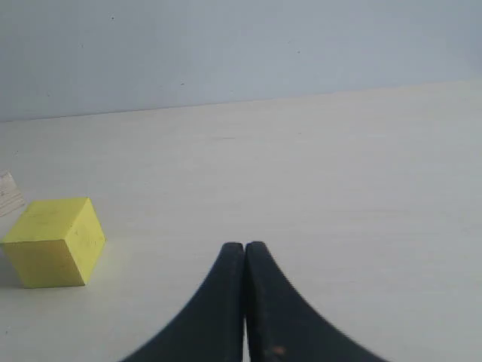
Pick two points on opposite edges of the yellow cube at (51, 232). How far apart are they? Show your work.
Actual size ~ 8.4 cm
Opposite edges: (50, 199), (55, 287)
Size in the image = sqrt((55 - 50)**2 + (287 - 199)**2) = 88 px
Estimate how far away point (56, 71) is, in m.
0.66
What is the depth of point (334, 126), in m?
0.56
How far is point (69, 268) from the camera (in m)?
0.34
